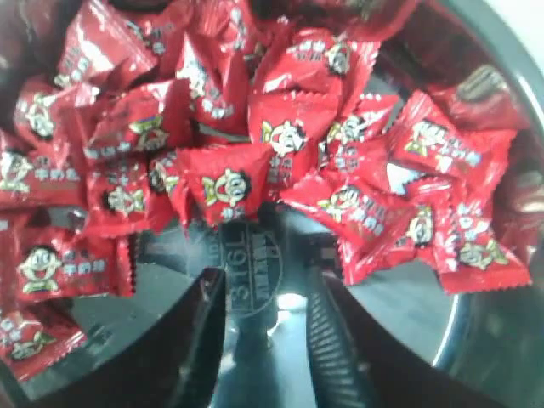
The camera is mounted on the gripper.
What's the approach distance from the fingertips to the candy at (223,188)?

about 1 inch

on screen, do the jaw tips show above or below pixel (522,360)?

above

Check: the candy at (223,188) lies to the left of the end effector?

yep

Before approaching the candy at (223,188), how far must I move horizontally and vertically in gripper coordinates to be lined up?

1.5 cm to the left and 2.4 cm up

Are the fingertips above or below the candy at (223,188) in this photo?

below

